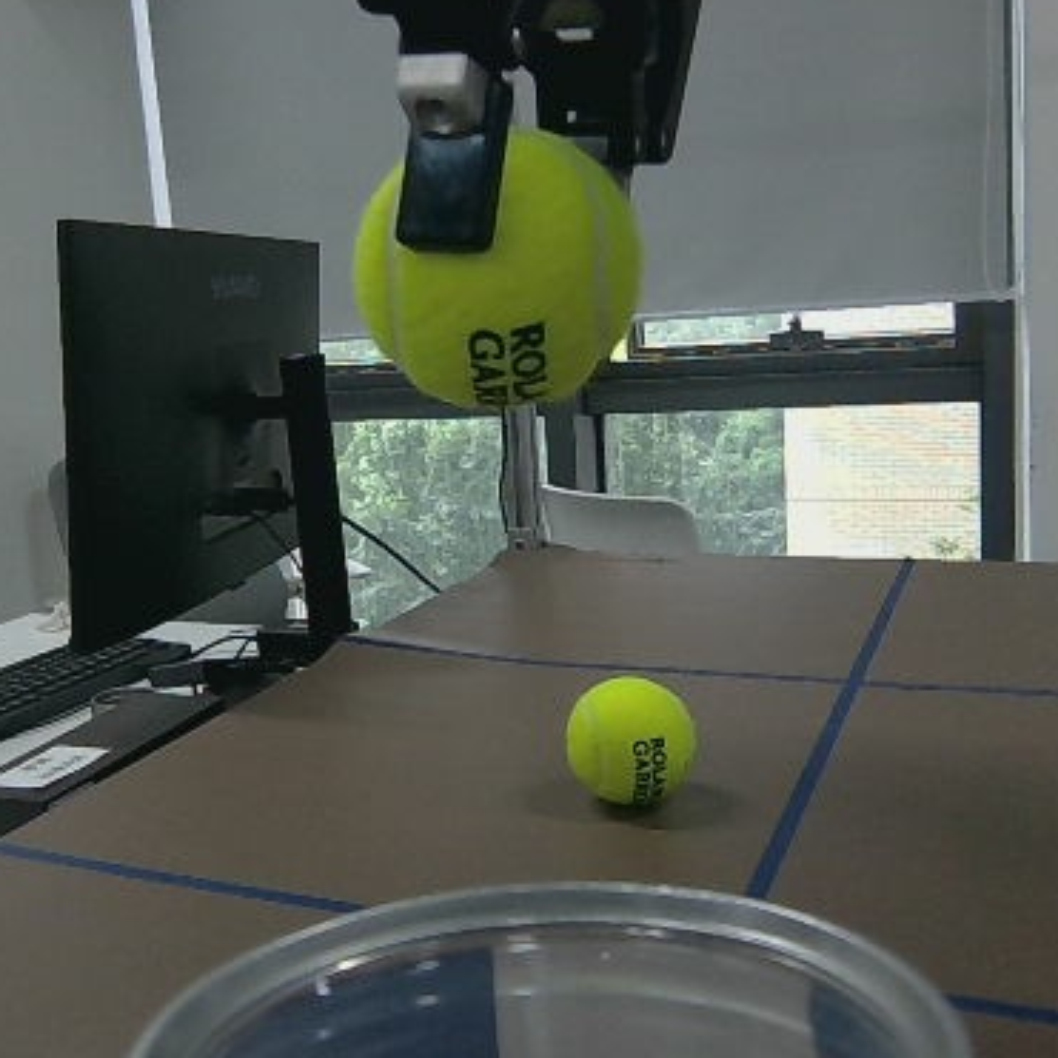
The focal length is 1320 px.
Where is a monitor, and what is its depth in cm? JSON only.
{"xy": [201, 471], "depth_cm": 113.2}
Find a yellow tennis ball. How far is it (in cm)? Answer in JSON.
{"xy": [511, 323], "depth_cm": 28.5}
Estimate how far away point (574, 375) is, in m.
0.295
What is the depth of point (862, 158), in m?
2.376
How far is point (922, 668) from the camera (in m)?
0.924
